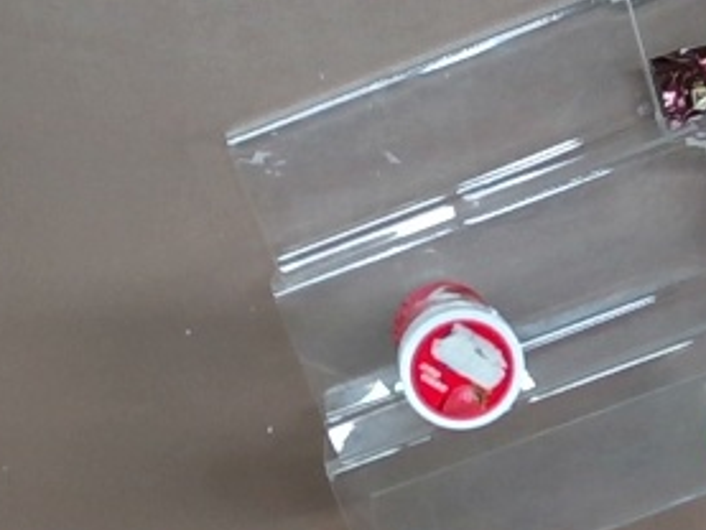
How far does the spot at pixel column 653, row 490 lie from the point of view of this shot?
47.8 cm

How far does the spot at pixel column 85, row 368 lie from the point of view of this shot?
58.5 cm

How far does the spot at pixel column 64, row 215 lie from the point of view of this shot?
57.2 cm

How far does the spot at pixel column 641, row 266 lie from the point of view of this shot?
57.0 cm

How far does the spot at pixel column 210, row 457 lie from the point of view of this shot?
59.2 cm

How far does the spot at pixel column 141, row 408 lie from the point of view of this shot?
58.8 cm

